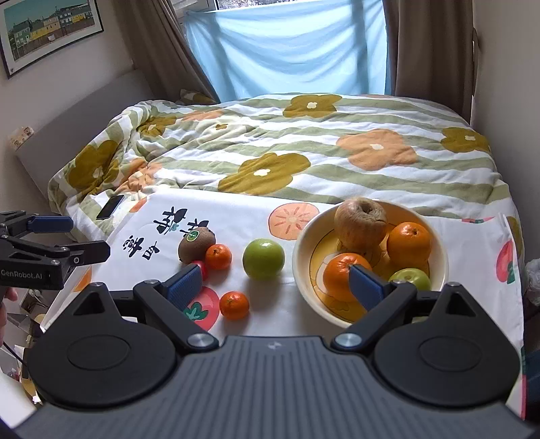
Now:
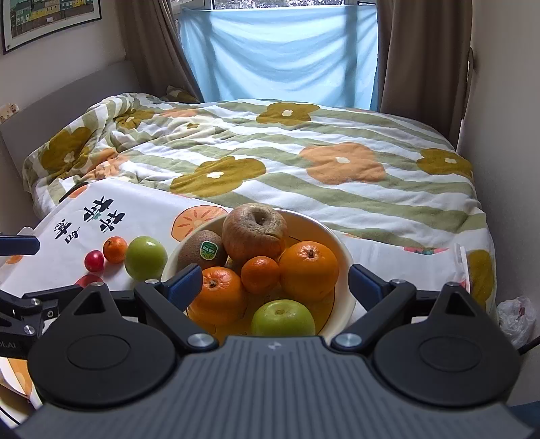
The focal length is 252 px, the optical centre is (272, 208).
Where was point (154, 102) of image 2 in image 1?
[171, 107]
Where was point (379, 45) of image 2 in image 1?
[387, 31]
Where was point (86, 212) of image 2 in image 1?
[158, 224]
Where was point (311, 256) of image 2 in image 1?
[415, 233]
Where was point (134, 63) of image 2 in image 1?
[143, 71]
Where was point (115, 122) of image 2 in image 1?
[138, 131]
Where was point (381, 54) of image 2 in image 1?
[390, 40]
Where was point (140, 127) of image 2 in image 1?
[166, 133]
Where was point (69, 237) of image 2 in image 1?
[147, 252]
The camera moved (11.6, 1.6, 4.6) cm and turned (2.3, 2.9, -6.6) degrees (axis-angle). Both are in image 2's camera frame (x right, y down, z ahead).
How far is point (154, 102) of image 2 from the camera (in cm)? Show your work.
Same point in image 1: (171, 107)
Lens distortion: too large to triangulate
Depth by eye ≈ 138.6 cm
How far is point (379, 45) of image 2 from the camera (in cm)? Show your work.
Same point in image 1: (387, 31)
Lens distortion: too large to triangulate
Depth by eye ≈ 103.4 cm
